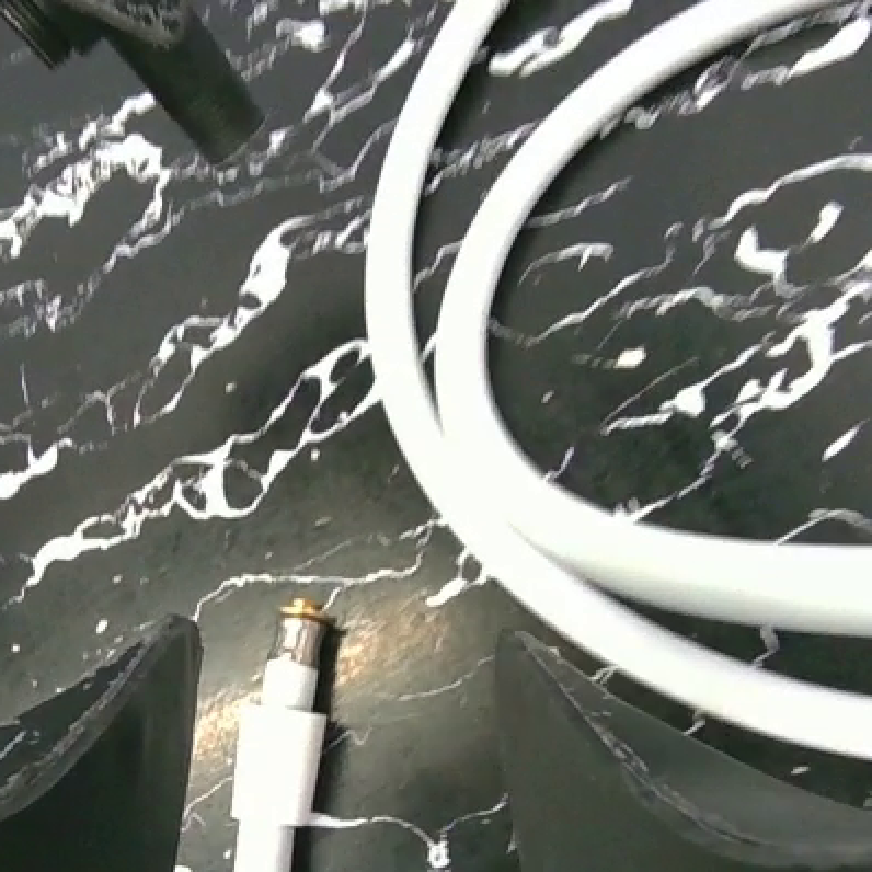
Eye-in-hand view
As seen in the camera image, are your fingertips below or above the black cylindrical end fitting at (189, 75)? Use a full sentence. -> The fingertips appear below the black cylindrical end fitting at (189, 75) in the camera image.
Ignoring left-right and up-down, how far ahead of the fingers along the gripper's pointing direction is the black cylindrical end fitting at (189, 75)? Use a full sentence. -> In the pointing direction, the distance still to close between the jaws and the black cylindrical end fitting at (189, 75) is 12.5 cm.
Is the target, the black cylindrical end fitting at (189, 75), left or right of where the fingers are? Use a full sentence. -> Measured against the claw, the black cylindrical end fitting at (189, 75) lies left.
